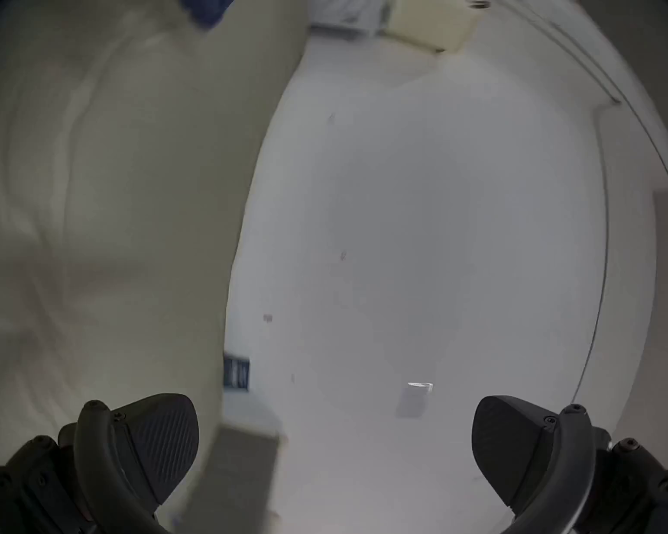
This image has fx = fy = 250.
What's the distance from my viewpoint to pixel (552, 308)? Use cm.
Around 114.2 cm.

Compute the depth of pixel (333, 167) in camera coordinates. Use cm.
Around 107.3 cm.

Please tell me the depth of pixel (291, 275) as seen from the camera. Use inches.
Around 42.2 in.

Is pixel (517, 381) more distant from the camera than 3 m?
No.

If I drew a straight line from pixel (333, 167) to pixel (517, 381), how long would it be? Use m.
Around 1.631 m.

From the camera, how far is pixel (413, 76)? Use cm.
Around 108.6 cm.

